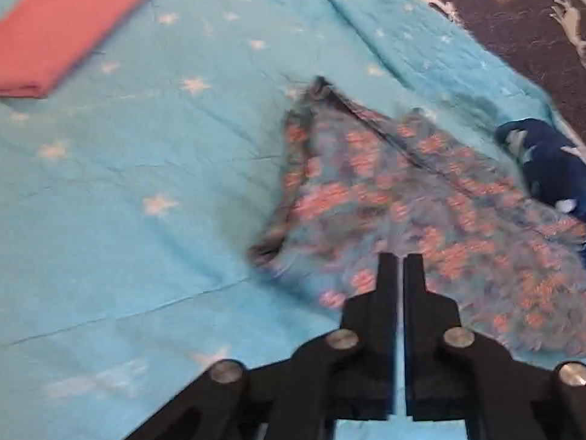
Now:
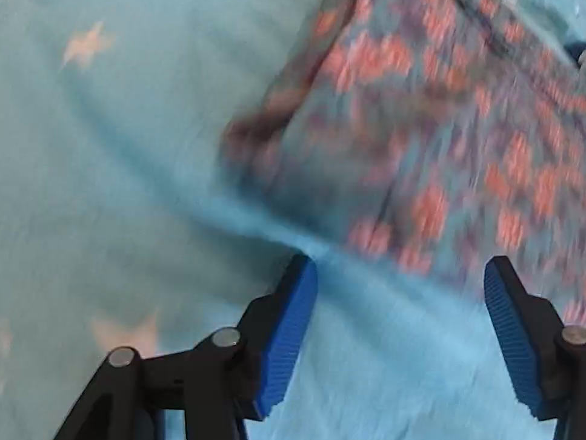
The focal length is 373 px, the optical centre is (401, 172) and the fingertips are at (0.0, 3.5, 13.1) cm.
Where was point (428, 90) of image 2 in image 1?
[358, 211]
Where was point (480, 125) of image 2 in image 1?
[397, 226]
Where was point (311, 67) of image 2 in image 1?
[287, 211]
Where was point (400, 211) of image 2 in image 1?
[347, 286]
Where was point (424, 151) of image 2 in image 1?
[355, 251]
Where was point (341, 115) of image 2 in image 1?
[307, 239]
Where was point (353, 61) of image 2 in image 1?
[310, 205]
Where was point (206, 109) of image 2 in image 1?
[234, 241]
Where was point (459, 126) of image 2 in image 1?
[379, 231]
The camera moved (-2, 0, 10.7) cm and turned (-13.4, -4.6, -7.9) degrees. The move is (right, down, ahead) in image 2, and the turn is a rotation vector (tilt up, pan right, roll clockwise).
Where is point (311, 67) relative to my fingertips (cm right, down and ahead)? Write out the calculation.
In image 1: (287, 211)
Lens distortion: too large to triangulate
Depth by eye ≈ 14.3 cm
Right of the camera ≈ -3.6 cm
Down from the camera ≈ -4.2 cm
From the fingertips = (right, down, depth) - fingertips = (-3.6, -4.2, 14.3) - (0.0, 3.5, 13.1) = (-3.6, -7.7, 1.2) cm
Between the fingers? no
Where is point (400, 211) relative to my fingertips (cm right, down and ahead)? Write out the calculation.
In image 1: (347, 286)
Lens distortion: too large to triangulate
Depth by eye ≈ 13.4 cm
Right of the camera = (x - centre x) · depth / focal length = (400 - 401) · 13.4 / 373 = 0.0 cm
Down from the camera = (y - centre y) · depth / focal length = (211 - 172) · 13.4 / 373 = 1.4 cm
From the fingertips = (right, down, depth) - fingertips = (0.0, 1.4, 13.4) - (0.0, 3.5, 13.1) = (0.0, -2.1, 0.3) cm
Between the fingers? no
